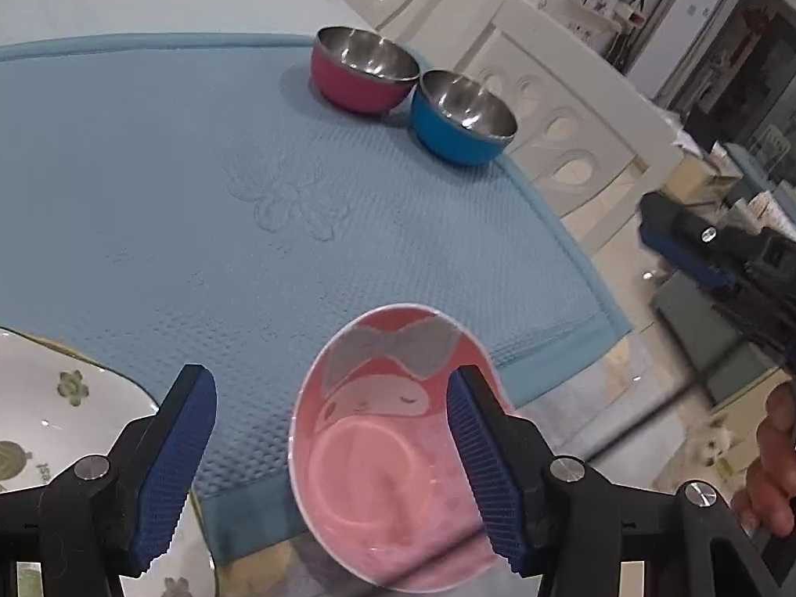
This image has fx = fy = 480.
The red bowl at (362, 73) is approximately 107 millimetres in width.
